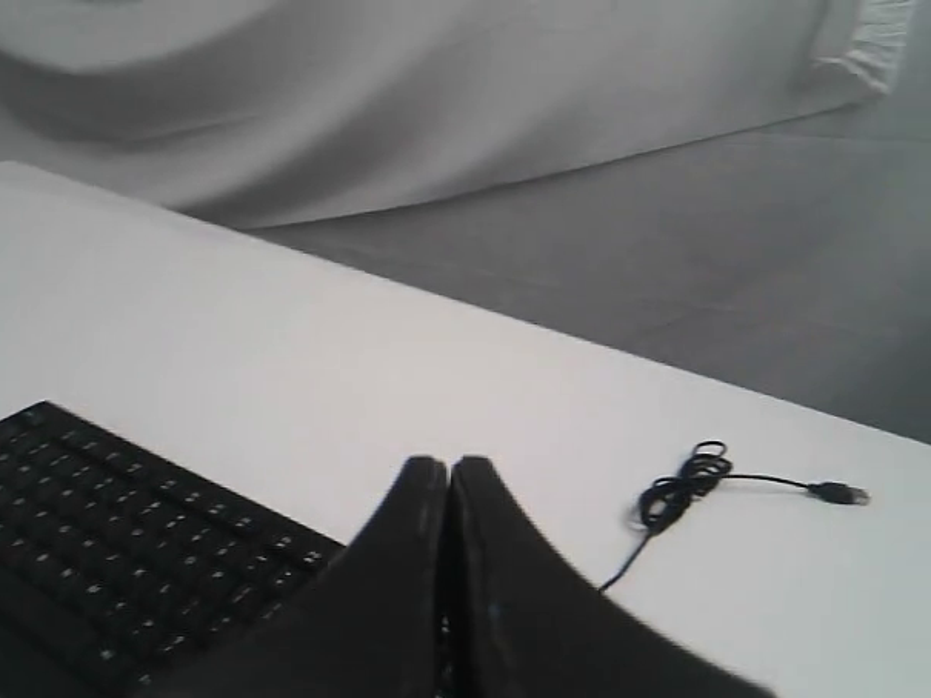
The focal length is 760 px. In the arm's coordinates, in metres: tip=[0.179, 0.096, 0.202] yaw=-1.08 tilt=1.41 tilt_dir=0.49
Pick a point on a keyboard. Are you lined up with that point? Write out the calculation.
Keyboard: pixel (102, 565)
Going straight down, the gripper lands: below the picture
Gap right in the picture ≈ -0.149 m
Gap up in the picture ≈ 0.185 m
Picture right, in the arm's axes = (cos(yaw), sin(yaw)) = (cos(-1.08), sin(-1.08)) = (0.471, -0.882)
Picture up, in the arm's axes = (-sin(yaw), cos(yaw)) = (0.882, 0.471)
Move = gap right × picture right + gap up × picture up = -0.149 × (0.471, -0.882) + 0.185 × (0.882, 0.471) = (0.093, 0.219) m
Goal = tip + move = (0.179, 0.096) + (0.093, 0.219) = (0.272, 0.315) m
Length of the move = √(0.093² + 0.219²) = 0.238 m
Lined up (within 0.02 m)? 0.238 ≥ 0.02, so no
